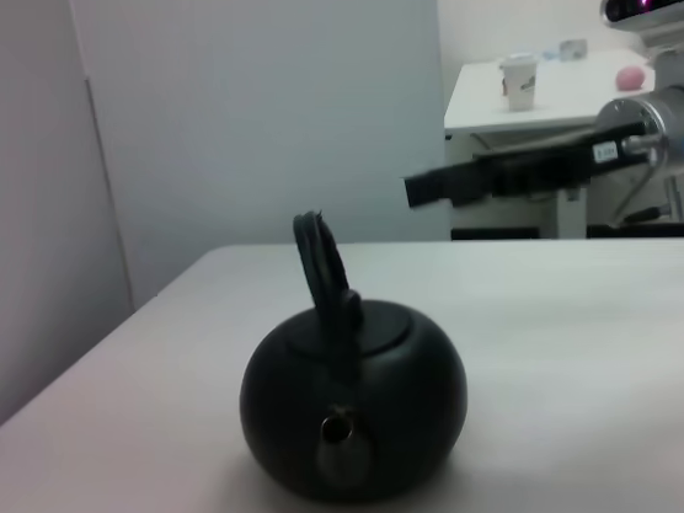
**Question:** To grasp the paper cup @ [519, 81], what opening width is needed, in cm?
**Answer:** About 7.7 centimeters

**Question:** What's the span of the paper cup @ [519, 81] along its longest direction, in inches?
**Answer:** About 5.0 inches

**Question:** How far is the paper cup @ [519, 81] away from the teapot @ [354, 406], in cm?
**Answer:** About 148.4 centimeters

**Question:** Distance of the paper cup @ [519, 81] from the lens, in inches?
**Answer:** About 69.8 inches

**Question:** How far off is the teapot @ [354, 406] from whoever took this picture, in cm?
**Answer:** About 39.1 centimeters

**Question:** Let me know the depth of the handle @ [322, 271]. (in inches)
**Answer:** About 16.5 inches

